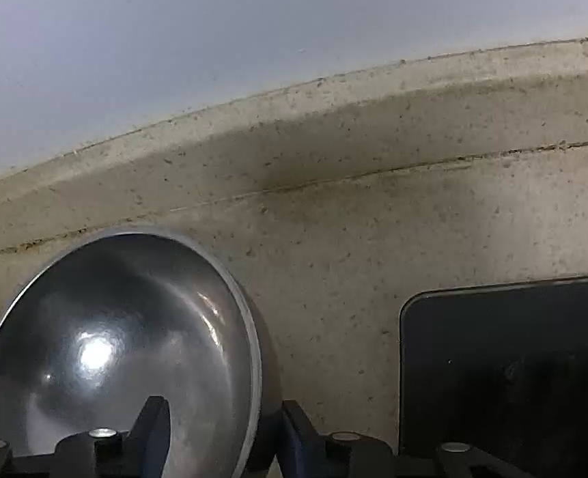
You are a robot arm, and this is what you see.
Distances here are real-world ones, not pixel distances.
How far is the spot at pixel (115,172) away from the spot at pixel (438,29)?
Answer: ~14.1 centimeters
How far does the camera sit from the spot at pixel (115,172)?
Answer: ~20.7 centimeters
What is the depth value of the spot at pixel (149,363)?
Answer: ~16.0 centimeters
